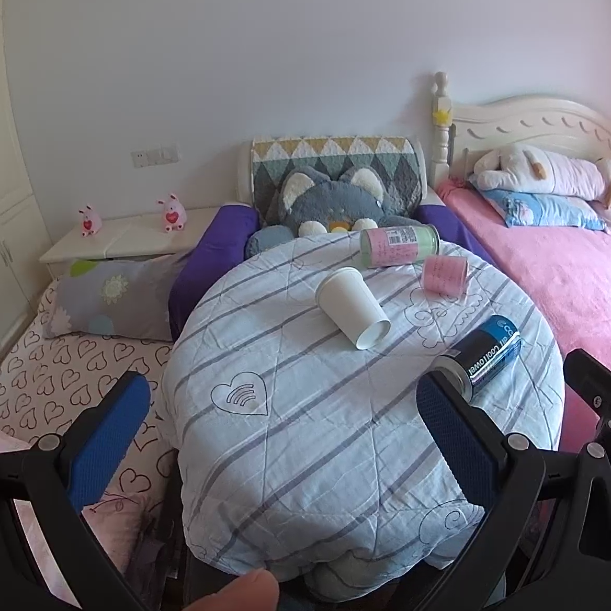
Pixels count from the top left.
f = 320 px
Quick check: width of the white paper cup at (344, 296)? In meters, please. 0.061 metres
Camera-wise, the pink cup at (443, 272) or the white nightstand at (126, 237), which is closer? The pink cup
The white paper cup at (344, 296): how long? In meters, please. 0.112 metres
Depth to the white paper cup at (344, 296), please. In meters, please. 0.404 metres
